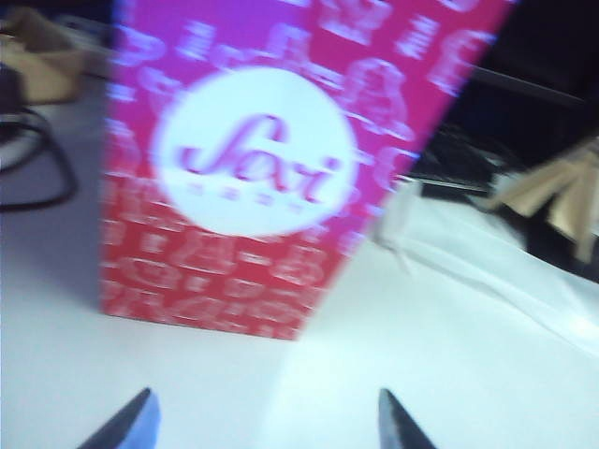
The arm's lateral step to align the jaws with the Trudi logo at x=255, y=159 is 0.5 in left.
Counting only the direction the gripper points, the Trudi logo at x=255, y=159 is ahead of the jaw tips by 4.1 in.
